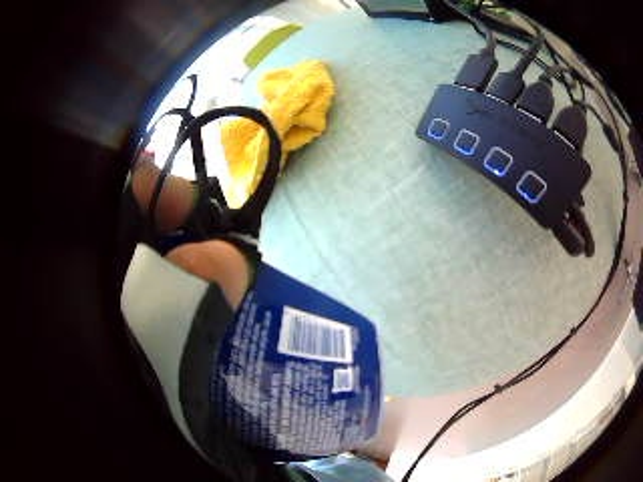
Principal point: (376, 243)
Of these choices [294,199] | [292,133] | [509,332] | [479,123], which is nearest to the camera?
[479,123]

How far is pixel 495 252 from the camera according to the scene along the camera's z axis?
0.276ft

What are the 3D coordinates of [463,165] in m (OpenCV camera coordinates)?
(0.053, -0.048, 0.085)

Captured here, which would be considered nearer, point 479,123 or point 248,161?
point 479,123

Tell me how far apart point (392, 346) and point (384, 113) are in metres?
0.199

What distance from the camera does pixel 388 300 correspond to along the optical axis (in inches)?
4.97

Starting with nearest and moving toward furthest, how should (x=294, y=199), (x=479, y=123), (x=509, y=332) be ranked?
(x=479, y=123), (x=509, y=332), (x=294, y=199)

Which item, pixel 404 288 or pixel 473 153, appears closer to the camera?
pixel 473 153

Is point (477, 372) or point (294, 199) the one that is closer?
point (477, 372)

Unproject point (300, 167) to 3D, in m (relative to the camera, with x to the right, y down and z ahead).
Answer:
(-0.080, -0.079, 0.150)

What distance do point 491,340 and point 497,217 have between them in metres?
0.089

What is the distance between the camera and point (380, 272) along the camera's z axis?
0.125 metres

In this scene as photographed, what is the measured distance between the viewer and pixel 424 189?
10.0 centimetres

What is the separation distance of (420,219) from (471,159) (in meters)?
0.051

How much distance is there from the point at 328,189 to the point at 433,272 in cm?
10.9

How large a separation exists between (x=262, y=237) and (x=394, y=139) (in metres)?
0.215

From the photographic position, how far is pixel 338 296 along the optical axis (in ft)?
0.492

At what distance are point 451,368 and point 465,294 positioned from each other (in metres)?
0.076

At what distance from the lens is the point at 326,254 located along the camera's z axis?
0.483 feet

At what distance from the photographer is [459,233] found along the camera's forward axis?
0.309 ft

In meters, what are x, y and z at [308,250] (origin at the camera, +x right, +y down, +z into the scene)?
(-0.069, 0.007, 0.157)

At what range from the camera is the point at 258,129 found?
10.1cm

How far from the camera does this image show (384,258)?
4.79 inches
